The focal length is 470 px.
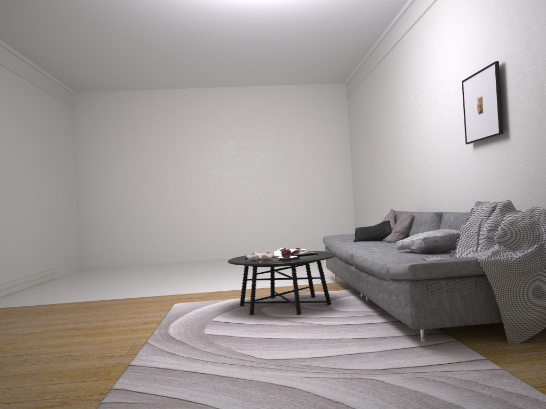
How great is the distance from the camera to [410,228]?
193 inches

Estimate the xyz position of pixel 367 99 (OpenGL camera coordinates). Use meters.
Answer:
(1.23, 1.72, -7.70)

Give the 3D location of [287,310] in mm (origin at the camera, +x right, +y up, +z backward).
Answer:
(-35, -882, -3954)

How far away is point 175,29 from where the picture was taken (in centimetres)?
596

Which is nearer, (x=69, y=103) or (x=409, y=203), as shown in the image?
(x=409, y=203)

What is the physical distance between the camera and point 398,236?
486 cm

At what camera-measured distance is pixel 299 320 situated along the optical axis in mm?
3560

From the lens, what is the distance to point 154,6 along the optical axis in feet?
17.3

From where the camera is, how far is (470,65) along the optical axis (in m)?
4.24

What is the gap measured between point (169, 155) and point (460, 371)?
7343 millimetres

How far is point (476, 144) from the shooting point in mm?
4213

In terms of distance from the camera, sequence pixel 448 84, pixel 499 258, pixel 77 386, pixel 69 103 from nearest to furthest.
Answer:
pixel 77 386
pixel 499 258
pixel 448 84
pixel 69 103

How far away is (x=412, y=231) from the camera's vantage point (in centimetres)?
480

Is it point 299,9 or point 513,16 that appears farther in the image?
point 299,9

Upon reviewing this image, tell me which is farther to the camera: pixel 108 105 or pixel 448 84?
pixel 108 105

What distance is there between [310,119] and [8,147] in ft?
16.6

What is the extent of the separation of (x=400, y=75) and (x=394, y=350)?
4.26m

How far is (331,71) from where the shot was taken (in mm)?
8251

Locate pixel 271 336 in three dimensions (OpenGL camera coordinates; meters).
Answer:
(-0.14, -0.88, -3.18)

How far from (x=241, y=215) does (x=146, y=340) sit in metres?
5.61

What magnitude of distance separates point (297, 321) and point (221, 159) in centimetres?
575

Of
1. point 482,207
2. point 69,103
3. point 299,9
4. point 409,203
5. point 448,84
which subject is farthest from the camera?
point 69,103

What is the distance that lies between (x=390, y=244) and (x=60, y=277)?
5.39m
